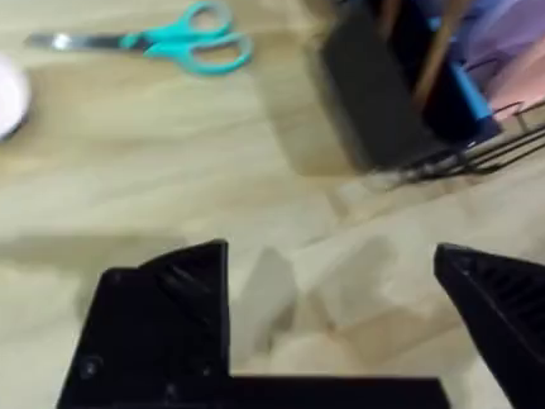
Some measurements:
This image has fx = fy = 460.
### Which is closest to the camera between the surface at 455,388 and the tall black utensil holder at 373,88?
The tall black utensil holder at 373,88.

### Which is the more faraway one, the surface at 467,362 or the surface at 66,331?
The surface at 467,362.

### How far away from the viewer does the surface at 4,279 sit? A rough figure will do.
35 centimeters.

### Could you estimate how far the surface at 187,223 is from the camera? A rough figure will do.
42 centimeters.

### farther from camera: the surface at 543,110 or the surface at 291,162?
The surface at 543,110.

